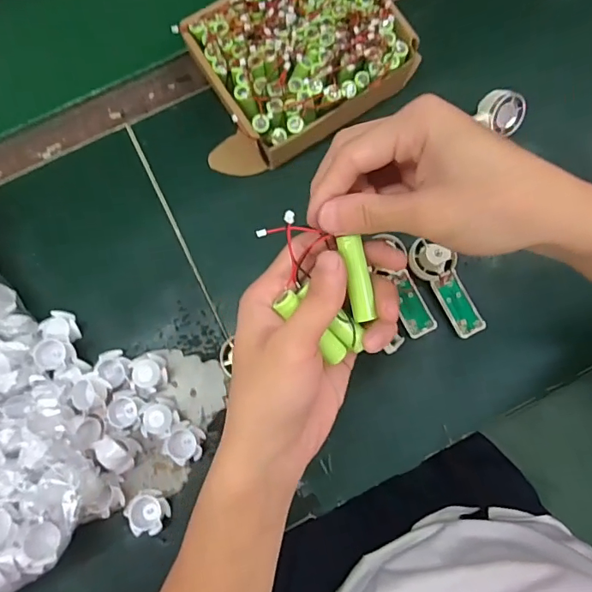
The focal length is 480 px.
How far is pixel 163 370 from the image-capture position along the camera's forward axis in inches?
16.64

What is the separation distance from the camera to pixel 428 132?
0.223 metres

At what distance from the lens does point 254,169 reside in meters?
0.455

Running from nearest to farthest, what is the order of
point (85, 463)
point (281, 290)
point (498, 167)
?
point (498, 167), point (281, 290), point (85, 463)

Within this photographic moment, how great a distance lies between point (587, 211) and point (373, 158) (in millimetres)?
103

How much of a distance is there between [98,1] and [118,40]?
0.167 feet

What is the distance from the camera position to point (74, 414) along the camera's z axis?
0.404 metres

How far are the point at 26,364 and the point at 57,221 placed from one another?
13.9cm

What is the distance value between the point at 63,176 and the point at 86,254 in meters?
0.079

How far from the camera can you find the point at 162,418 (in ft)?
1.345

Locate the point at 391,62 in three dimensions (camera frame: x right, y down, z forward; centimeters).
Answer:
(8.3, -20.1, 40.7)

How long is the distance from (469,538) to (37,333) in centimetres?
41.4

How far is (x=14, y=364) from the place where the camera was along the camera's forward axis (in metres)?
0.398

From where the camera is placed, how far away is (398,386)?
1.450 feet

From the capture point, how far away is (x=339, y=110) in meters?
0.412

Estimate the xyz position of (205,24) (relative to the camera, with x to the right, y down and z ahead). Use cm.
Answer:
(-8.0, -24.1, 42.1)

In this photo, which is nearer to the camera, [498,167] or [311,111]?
[498,167]

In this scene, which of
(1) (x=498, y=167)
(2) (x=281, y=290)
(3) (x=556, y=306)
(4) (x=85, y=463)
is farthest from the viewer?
(3) (x=556, y=306)

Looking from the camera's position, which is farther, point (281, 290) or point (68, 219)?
point (68, 219)

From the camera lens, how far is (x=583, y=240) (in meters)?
0.222

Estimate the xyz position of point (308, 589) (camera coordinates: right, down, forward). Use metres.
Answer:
(0.014, 0.303, 0.517)

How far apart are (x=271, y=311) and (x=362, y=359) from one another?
0.710 ft

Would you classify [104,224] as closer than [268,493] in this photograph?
No
